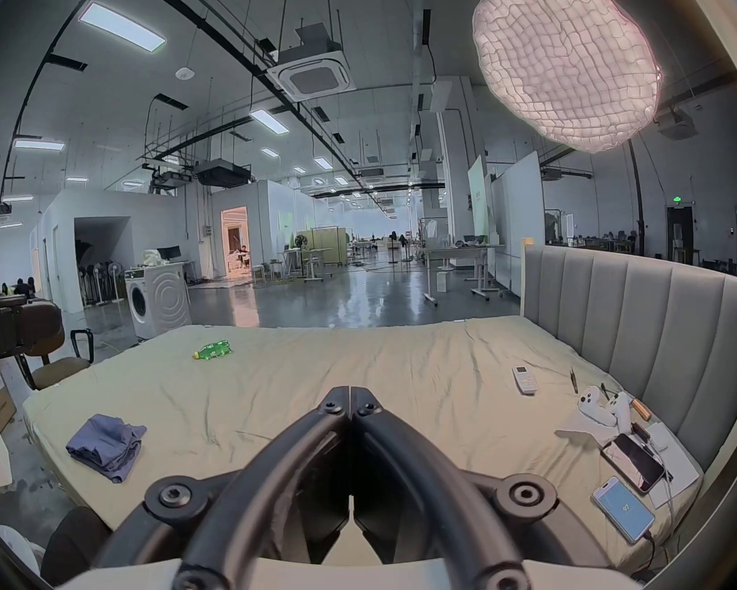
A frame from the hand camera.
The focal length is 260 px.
Measured from the camera, the closer of the spot at (x=397, y=105) and the spot at (x=366, y=132) is the spot at (x=397, y=105).
In this image, the depth of the spot at (x=404, y=246) is roughly 730 centimeters.
Seen from the camera, the spot at (x=351, y=319) lies at a depth of 307 centimeters.
The spot at (x=333, y=79) is at a depth of 273 centimeters.
From the viewpoint of this photo, the spot at (x=384, y=173) is 755 centimeters away.
The camera is separated from the spot at (x=373, y=310) by 339 centimeters.
